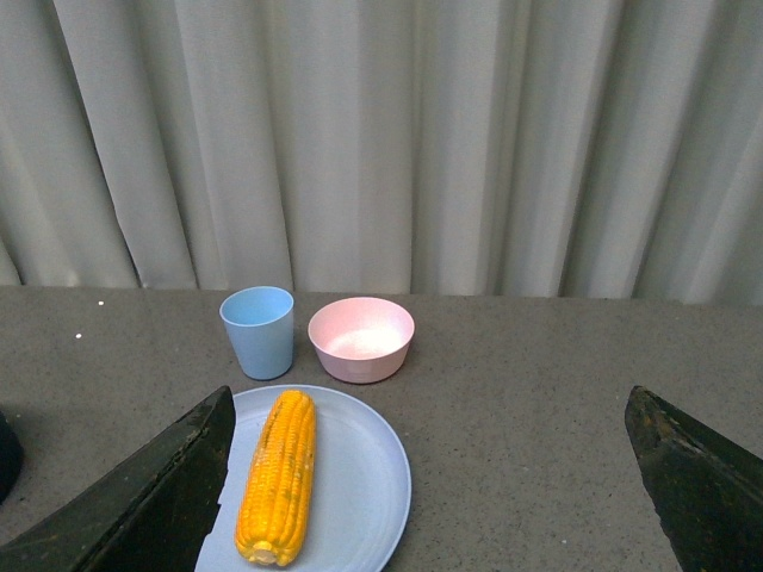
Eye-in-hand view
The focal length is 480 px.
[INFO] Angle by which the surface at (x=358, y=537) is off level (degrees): 5
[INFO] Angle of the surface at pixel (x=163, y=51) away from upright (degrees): 0
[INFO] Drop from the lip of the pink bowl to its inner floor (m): 0.04
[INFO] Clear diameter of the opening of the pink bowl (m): 0.11
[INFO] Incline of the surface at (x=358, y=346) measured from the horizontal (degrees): 15
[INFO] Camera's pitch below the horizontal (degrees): 30
